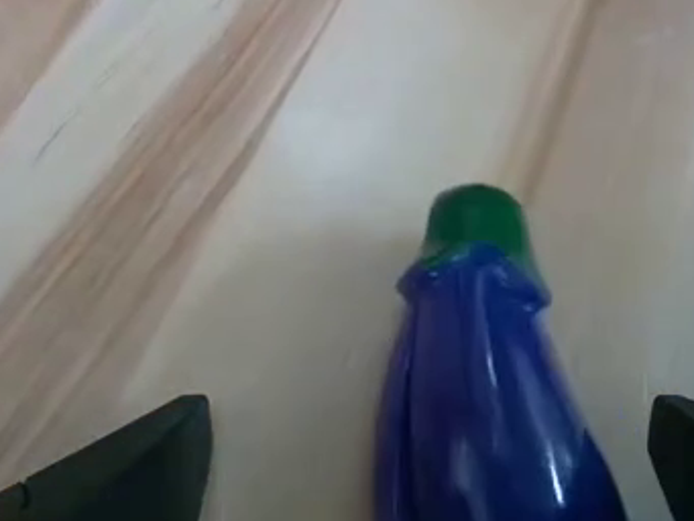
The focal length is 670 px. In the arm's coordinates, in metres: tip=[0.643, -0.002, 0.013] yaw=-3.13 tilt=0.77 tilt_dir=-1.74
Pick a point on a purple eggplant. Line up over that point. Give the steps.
Purple eggplant: pixel (497, 454)
Spot straight below the gripper: (452, 424)
Offset right in the image ≈ 0.002 m
Offset up in the image ≈ -0.008 m
Image right, in the arm's axes = (cos(yaw), sin(yaw)) = (cos(-3.13), sin(-3.13)) = (-1.000, -0.012)
Image up, in the arm's axes = (-sin(yaw), cos(yaw)) = (0.012, -1.000)
Move = offset right × image right + offset up × image up = 0.002 × (-1.000, -0.012) + (-0.008) × (0.012, -1.000) = (-0.002, 0.008) m
New position = tip + move = (0.643, -0.002) + (-0.002, 0.008) = (0.641, 0.006) m
Length of the move = √((-0.002)² + 0.008²) = 0.008 m
Lined up before moving (within 0.02 m)? 0.008 < 0.02, so yes
